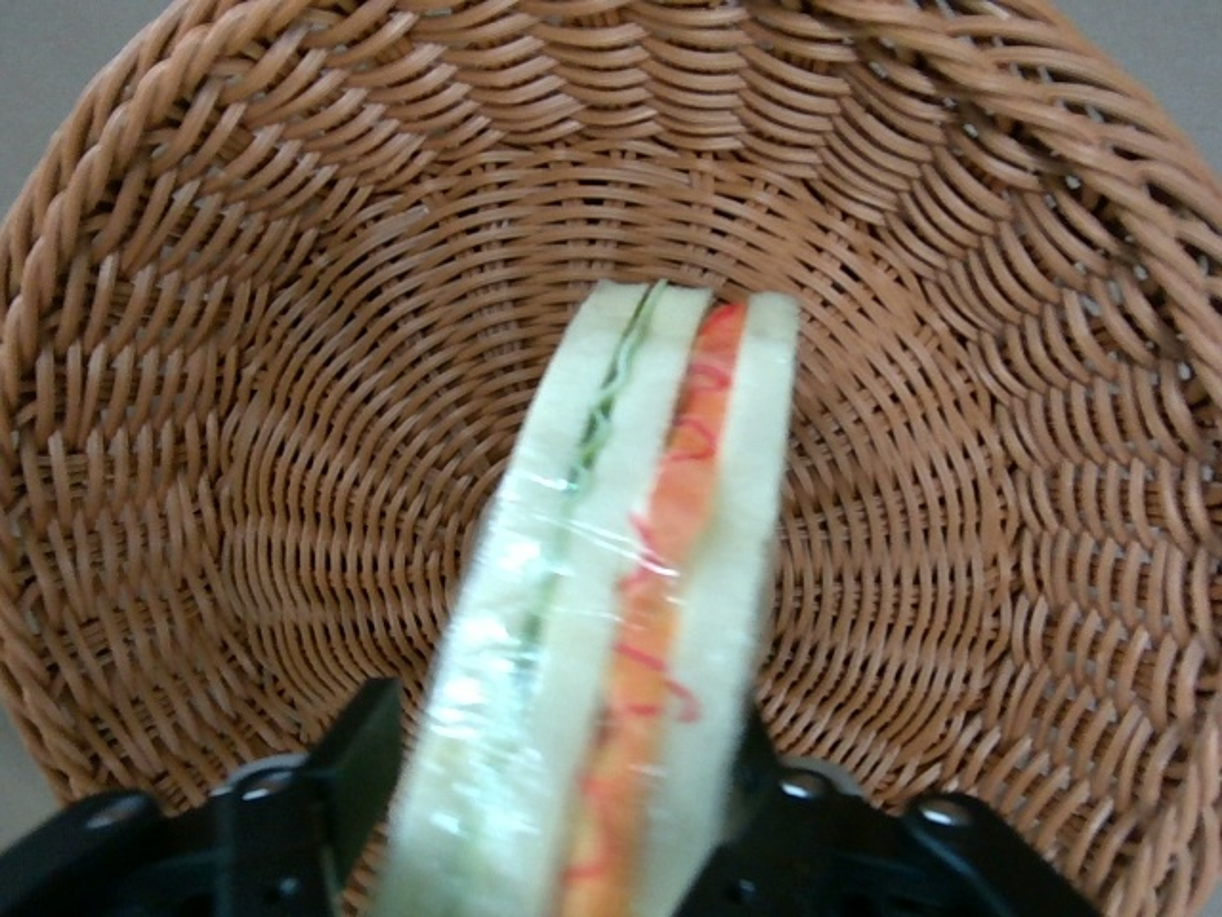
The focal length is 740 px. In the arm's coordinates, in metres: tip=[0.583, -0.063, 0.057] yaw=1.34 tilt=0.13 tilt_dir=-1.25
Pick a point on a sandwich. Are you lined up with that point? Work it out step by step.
Sandwich: pixel (621, 633)
Going straight down, the gripper lands at: (561, 705)
Offset right in the picture ≈ 0.017 m
Offset up in the picture ≈ 0.036 m
Picture right, in the arm's axes = (cos(yaw), sin(yaw)) = (cos(1.34), sin(1.34)) = (0.229, 0.973)
Picture up, in the arm's axes = (-sin(yaw), cos(yaw)) = (-0.973, 0.229)
Move = offset right * picture right + offset up * picture up = 0.017 * (0.229, 0.973) + 0.036 * (-0.973, 0.229) = (-0.031, 0.025) m
New position = tip + move = (0.583, -0.063) + (-0.031, 0.025) = (0.552, -0.038) m
Distance to move = sqrt((-0.031)^2 + 0.025^2) = 0.040 m
Lined up (within 0.02 m)? 0.040 >= 0.02, so no
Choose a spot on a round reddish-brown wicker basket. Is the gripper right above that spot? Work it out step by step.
Round reddish-brown wicker basket: pixel (231, 381)
Going straight down, the gripper lands at: (561, 705)
Offset right in the picture ≈ -0.096 m
Offset up in the picture ≈ 0.067 m
Picture right, in the arm's axes = (cos(yaw), sin(yaw)) = (cos(1.34), sin(1.34)) = (0.229, 0.973)
Picture up, in the arm's axes = (-sin(yaw), cos(yaw)) = (-0.973, 0.229)
Move = offset right * picture right + offset up * picture up = -0.096 * (0.229, 0.973) + 0.067 * (-0.973, 0.229) = (-0.087, -0.078) m
New position = tip + move = (0.583, -0.063) + (-0.087, -0.078) = (0.496, -0.141) m
Distance to move = sqrt((-0.087)^2 + (-0.078)^2) = 0.117 m
Lined up (within 0.02 m)? 0.117 >= 0.02, so no
